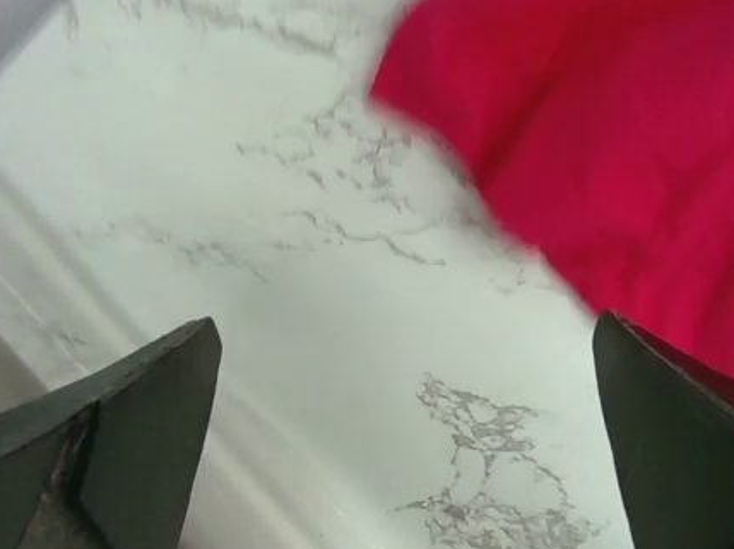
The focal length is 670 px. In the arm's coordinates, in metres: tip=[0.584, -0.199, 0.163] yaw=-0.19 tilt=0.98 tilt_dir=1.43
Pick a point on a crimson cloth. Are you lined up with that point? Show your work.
Crimson cloth: at (685, 77)
Where the gripper would land, going straight down: (428, 323)
Error right in the picture ≈ 0.105 m
Error up in the picture ≈ 0.100 m
Picture right, in the arm's axes = (cos(yaw), sin(yaw)) = (cos(-0.19), sin(-0.19)) = (0.982, -0.189)
Picture up, in the arm's axes = (-sin(yaw), cos(yaw)) = (0.189, 0.982)
Move = error right × picture right + error up × picture up = 0.105 × (0.982, -0.189) + 0.100 × (0.189, 0.982) = (0.122, 0.078) m
Goal = tip + move = (0.584, -0.199) + (0.122, 0.078) = (0.706, -0.121) m
Length of the move = √(0.122² + 0.078²) = 0.145 m
Lined up (within 0.02 m)? 0.145 ≥ 0.02, so no
